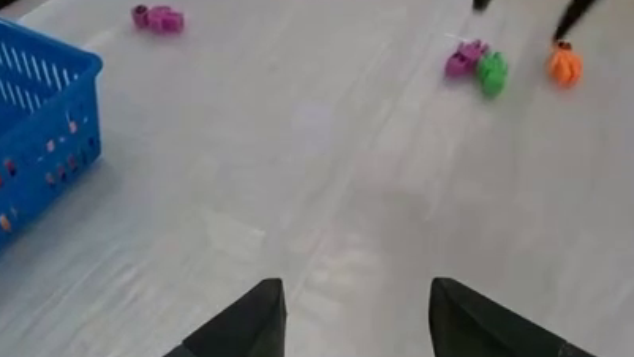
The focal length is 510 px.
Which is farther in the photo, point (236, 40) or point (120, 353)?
point (236, 40)

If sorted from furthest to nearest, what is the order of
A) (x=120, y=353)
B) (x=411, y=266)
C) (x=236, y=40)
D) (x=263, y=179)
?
(x=236, y=40)
(x=263, y=179)
(x=411, y=266)
(x=120, y=353)

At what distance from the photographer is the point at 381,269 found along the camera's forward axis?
0.752ft

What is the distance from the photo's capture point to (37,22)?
0.34 metres

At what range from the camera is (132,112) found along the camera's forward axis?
0.944 feet

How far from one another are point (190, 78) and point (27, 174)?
0.12 metres

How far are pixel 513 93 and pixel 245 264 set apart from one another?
19.7 cm

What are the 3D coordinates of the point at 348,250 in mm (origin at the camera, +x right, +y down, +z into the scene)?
(14, 33, 235)

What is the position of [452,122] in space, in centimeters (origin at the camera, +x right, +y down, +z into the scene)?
(7.8, -3.2, 29.7)

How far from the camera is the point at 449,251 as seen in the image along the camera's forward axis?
0.780 ft

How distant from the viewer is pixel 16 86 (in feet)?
0.84

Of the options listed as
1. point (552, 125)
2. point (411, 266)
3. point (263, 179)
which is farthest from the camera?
point (552, 125)

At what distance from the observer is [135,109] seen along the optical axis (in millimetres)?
290

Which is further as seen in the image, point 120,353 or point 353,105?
point 353,105

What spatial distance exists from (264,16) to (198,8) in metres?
0.05

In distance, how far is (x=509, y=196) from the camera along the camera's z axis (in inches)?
10.32

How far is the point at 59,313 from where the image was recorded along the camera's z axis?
0.674ft

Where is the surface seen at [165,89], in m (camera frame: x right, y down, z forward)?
(-0.089, -0.052, 0.303)

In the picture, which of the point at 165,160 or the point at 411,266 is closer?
the point at 411,266

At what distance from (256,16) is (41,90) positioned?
0.521 feet

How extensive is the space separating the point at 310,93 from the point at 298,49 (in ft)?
0.15

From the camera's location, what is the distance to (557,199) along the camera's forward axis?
26.2 centimetres

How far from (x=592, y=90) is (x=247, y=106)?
212mm
